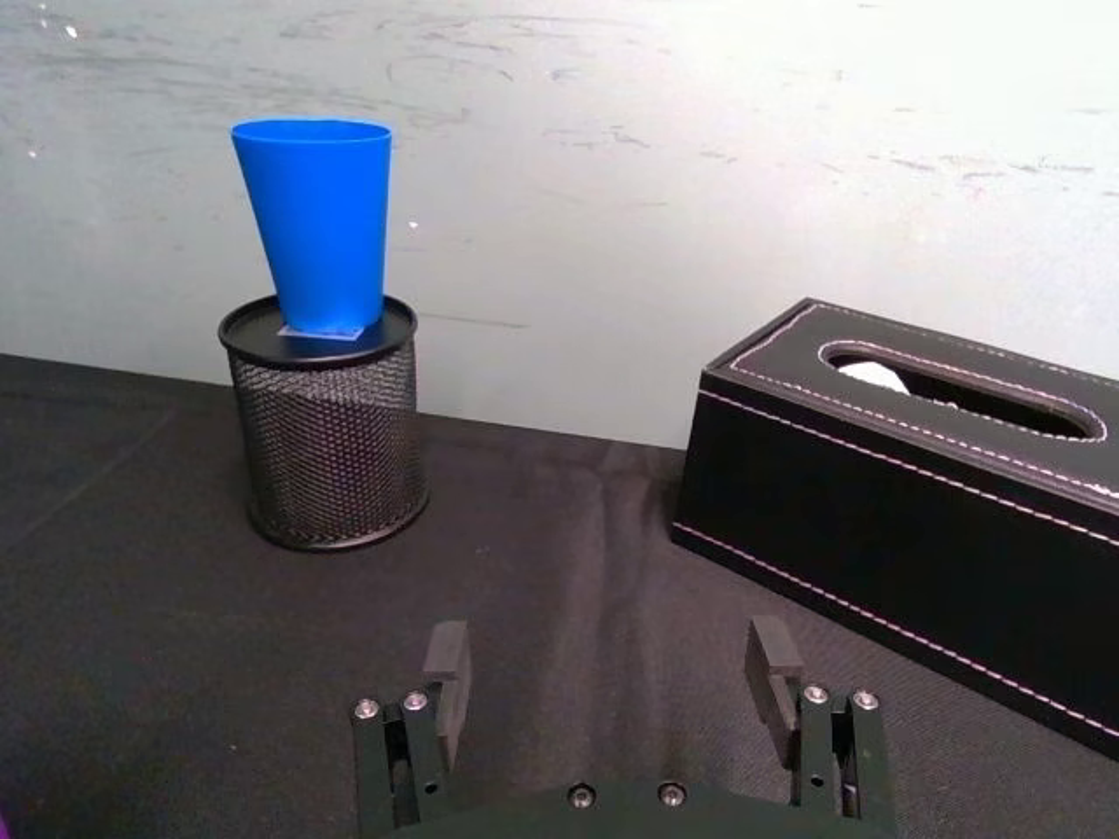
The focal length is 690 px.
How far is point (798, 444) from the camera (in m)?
0.275
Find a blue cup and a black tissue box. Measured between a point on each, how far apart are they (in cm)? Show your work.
Blue cup: at (317, 173), depth ≈ 26.1 cm
Black tissue box: at (941, 514), depth ≈ 25.1 cm
Offset across the image ≈ 26.5 cm
Depth offset = 26.1 - 25.1 = 1.0 cm
Distance = √(offset across the image² + depth offset²) = √(26.5² + 1.0²) = 26.5 cm
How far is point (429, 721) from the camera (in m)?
0.132
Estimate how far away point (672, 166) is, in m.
0.577
